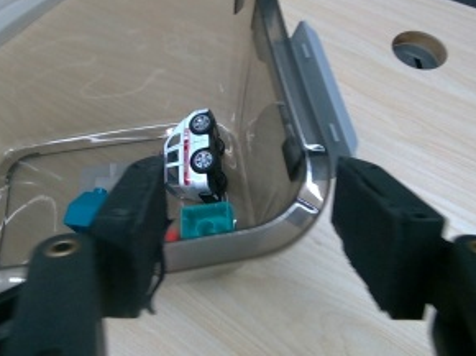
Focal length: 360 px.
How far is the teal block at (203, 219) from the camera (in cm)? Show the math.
Physical span ≈ 3.5 cm
Endpoints: (180, 223), (234, 215)
Apparent span = √((234 − 180)² + (223 − 215)²) = 55 px
Distance from the camera = focal length × physical span ÷ apparent span = 360 × 3.5 ÷ 55 = 22.9 cm
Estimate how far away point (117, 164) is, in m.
0.284
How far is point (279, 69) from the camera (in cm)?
16.0
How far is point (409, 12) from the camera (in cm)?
36.0
